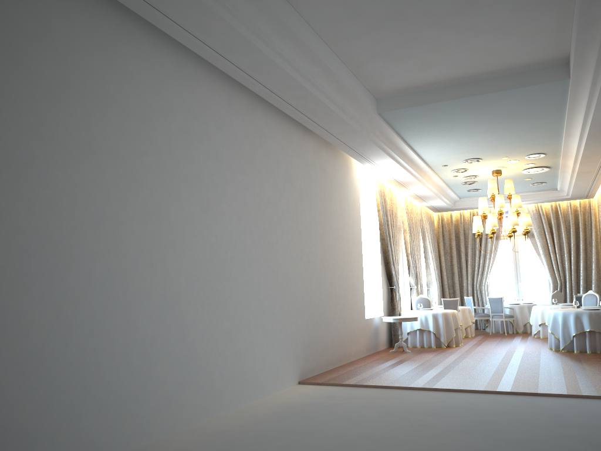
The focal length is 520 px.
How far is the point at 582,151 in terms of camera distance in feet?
35.2

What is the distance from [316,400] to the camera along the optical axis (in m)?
6.73

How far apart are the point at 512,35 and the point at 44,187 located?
230 inches

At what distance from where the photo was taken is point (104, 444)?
4504 millimetres

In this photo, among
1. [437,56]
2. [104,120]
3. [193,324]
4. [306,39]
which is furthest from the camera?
[437,56]

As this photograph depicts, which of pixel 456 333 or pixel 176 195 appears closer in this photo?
pixel 176 195

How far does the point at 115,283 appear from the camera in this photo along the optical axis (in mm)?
4774

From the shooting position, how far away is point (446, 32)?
21.6ft

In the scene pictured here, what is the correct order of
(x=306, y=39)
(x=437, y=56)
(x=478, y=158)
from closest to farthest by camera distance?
(x=306, y=39), (x=437, y=56), (x=478, y=158)

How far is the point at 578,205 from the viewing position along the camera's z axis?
1663cm

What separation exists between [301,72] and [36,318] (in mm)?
4240

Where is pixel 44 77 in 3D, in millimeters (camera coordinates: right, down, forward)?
(-2091, -1212, 4257)

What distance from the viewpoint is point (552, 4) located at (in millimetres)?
6007

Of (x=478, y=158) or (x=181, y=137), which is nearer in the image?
(x=181, y=137)

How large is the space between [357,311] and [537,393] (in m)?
4.53

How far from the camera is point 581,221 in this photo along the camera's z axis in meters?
16.5

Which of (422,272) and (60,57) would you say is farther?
(422,272)

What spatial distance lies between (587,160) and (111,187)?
10477 mm

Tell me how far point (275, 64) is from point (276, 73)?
0.25 metres

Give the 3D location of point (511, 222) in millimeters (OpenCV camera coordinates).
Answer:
(4969, -62, 12258)

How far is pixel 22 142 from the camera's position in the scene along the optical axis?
4015 mm

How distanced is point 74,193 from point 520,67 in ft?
21.2

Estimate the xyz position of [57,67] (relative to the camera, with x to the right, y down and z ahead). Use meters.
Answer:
(-2.05, -1.33, 4.38)
